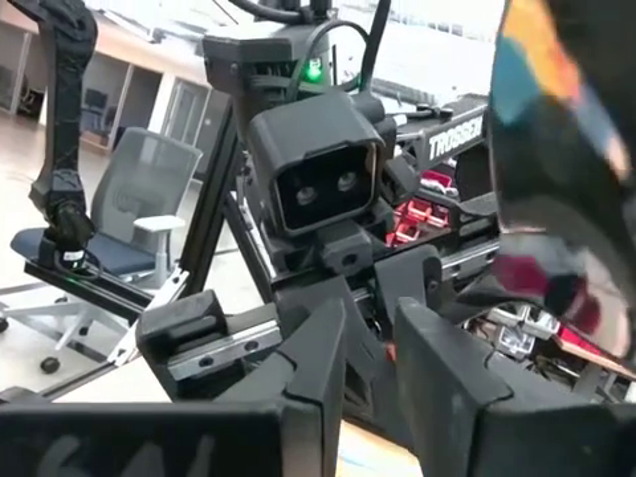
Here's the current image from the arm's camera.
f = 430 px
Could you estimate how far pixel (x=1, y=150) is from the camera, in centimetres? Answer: approx. 467.5 cm
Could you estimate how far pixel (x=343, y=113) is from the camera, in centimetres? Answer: approx. 18.0 cm
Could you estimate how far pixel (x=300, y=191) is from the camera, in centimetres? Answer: approx. 17.7 cm
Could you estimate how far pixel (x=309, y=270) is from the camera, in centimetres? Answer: approx. 19.2 cm
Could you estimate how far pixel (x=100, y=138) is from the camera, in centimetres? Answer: approx. 476.6 cm
